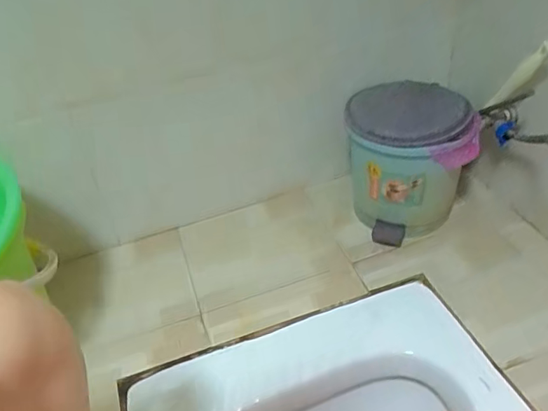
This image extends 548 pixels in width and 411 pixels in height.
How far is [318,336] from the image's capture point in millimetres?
848

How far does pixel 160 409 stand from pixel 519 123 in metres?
0.792

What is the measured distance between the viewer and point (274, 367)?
81.7 centimetres

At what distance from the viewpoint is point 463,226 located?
1.000 metres

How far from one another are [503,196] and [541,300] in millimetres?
286

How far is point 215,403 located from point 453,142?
0.588 m

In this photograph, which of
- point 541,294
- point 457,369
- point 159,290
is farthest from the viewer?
point 159,290

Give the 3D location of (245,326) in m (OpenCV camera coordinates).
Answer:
(-0.051, 0.213, 0.877)

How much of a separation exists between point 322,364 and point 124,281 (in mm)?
413

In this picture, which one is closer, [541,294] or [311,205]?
[541,294]

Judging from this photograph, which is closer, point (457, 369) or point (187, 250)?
point (457, 369)

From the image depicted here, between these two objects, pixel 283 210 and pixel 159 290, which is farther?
pixel 283 210

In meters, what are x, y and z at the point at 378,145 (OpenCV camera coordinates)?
(0.186, -0.107, 0.886)

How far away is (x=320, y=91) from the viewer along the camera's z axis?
3.787 ft

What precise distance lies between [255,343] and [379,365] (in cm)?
20.9

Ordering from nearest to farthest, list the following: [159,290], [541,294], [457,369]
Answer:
[457,369] → [541,294] → [159,290]

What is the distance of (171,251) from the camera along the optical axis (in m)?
1.018

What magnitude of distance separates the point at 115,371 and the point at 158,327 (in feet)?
0.330

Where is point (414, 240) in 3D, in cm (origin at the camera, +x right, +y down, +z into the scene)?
(27.6, 6.9, 97.9)

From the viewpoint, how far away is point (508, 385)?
2.444 ft

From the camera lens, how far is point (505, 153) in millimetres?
1026

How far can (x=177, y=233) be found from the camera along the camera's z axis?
41.46 inches

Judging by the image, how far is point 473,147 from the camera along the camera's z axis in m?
0.894
